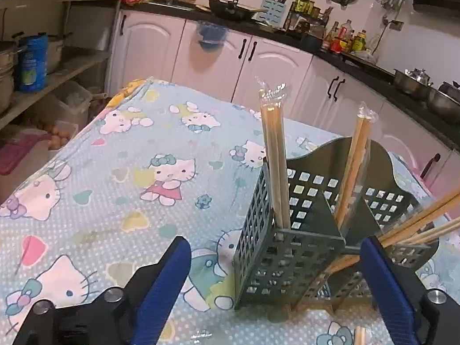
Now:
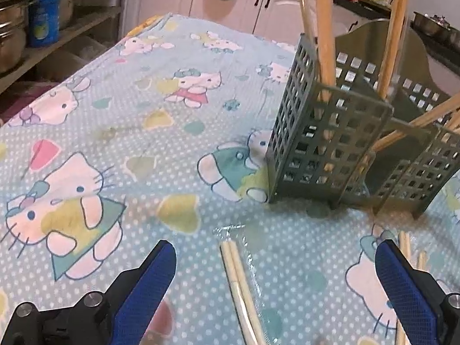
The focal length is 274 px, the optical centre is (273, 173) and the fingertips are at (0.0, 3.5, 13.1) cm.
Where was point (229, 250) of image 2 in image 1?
out of view
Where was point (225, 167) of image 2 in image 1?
[195, 275]
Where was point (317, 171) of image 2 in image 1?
[277, 286]
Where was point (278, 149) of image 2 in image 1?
[242, 265]
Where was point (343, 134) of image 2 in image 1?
[299, 261]
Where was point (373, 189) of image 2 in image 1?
[333, 290]
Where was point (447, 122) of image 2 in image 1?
[403, 239]
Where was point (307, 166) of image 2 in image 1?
[267, 283]
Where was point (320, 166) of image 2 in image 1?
[278, 283]
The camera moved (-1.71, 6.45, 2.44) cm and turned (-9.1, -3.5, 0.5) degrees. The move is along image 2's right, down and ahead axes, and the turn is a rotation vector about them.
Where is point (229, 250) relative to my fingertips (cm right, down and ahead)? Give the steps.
Match in image 1: out of view, so can't triangulate
Depth ≈ 17.7 cm
Right of the camera ≈ -3.0 cm
Down from the camera ≈ 5.2 cm
Offset = (right, down, depth) - fingertips = (-3.0, 5.2, 17.7) - (0.0, 3.5, 13.1) = (-3.0, 1.7, 4.6) cm
Between the fingers? no
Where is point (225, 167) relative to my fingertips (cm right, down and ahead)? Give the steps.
Match in image 1: (195, 275)
Lens distortion: too large to triangulate
Depth ≈ 23.6 cm
Right of the camera = (x - centre x) * depth / focal length = (225 - 273) * 23.6 / 274 = -4.1 cm
Down from the camera = (y - centre y) * depth / focal length = (167 - 173) * 23.6 / 274 = -0.5 cm
Offset = (right, down, depth) - fingertips = (-4.1, -0.5, 23.6) - (0.0, 3.5, 13.1) = (-4.1, -4.0, 10.5) cm
Between the fingers? no
